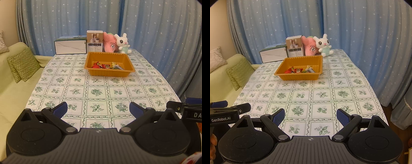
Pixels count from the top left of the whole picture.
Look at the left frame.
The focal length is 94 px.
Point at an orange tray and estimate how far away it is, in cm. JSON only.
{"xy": [110, 73], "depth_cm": 51.5}
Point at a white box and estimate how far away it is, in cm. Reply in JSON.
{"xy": [70, 47], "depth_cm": 73.0}
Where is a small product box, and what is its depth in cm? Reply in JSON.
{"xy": [94, 43], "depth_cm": 74.2}
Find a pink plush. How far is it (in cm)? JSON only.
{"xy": [110, 43], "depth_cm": 76.0}
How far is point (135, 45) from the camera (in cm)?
97.2
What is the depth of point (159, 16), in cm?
67.7
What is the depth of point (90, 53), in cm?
62.8
